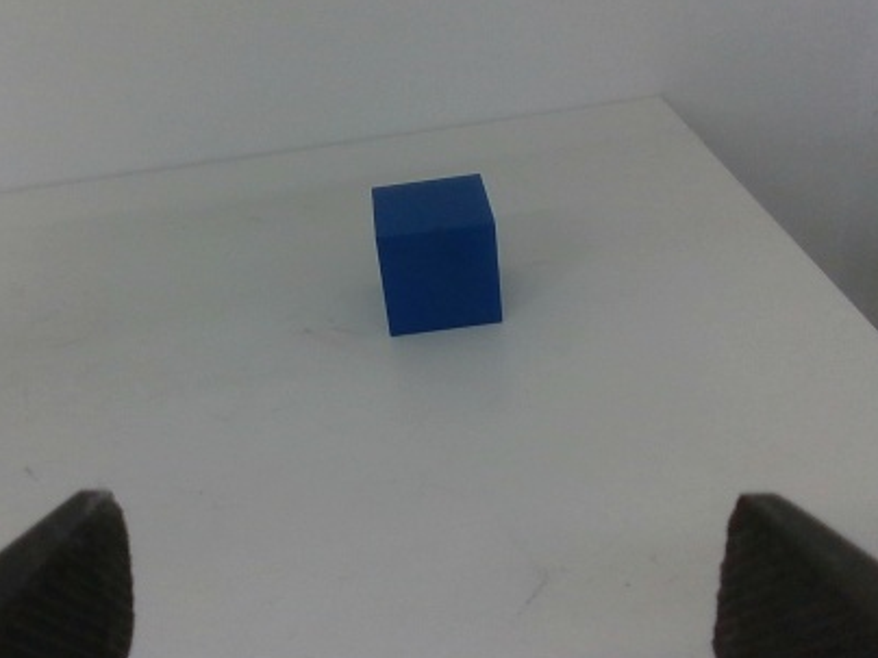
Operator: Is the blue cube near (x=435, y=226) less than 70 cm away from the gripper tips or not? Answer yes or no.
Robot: Yes.
